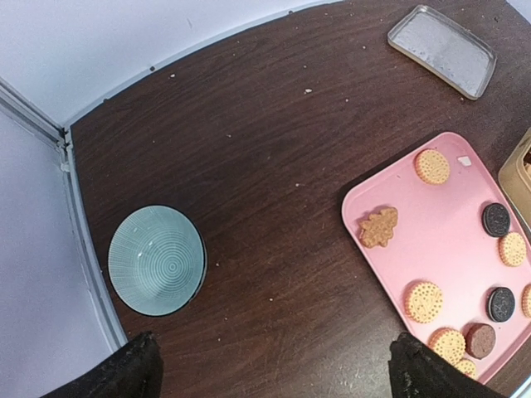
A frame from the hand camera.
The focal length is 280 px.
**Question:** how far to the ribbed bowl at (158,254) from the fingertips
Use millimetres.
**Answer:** 237 millimeters

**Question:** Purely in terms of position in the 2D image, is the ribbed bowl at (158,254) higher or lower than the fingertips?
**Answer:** higher

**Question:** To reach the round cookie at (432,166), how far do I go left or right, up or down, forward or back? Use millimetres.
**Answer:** right by 197 millimeters, then up by 6 millimeters, then forward by 243 millimeters

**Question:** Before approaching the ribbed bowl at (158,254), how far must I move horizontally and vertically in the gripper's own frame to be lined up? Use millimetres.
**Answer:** left by 132 millimeters, then down by 81 millimeters

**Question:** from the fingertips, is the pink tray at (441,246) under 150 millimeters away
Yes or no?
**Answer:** no

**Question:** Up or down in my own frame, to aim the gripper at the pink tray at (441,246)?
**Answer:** down

